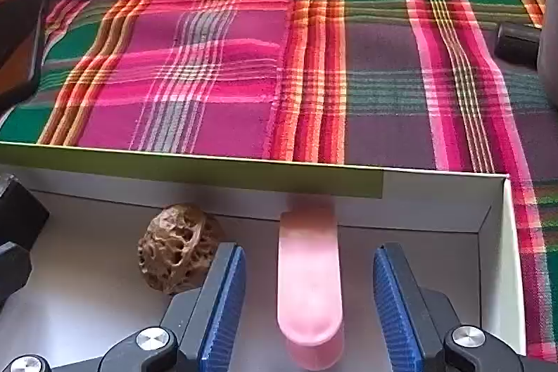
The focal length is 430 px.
To reach the pink case at (x=309, y=287), the white box at (x=492, y=266) would have to move horizontally in the image, toward the left.
direction to move the walnut to reach the pink case at (x=309, y=287), left or right: right
